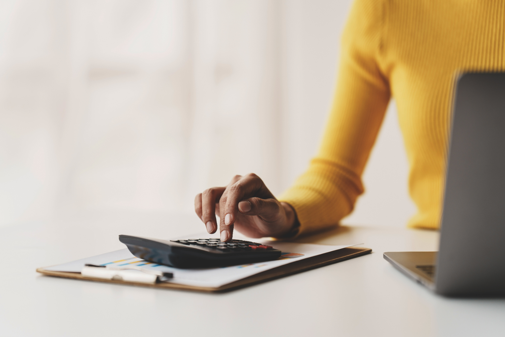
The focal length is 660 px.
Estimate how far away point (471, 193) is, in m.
0.56
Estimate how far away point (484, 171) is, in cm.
55.9
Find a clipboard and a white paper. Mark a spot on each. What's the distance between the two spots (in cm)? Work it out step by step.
Clipboard: at (241, 282), depth ≈ 66.2 cm
White paper: at (206, 273), depth ≈ 68.0 cm
Offset in the image plane ≈ 3.7 cm
Depth offset = 68.0 - 66.2 = 1.8 cm
Straight-line distance = sqrt(offset in the image plane^2 + depth offset^2) = sqrt(3.7^2 + 1.8^2) = 4.1 cm
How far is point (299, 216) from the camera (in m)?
0.98
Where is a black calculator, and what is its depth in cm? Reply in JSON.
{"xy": [198, 251], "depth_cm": 68.1}
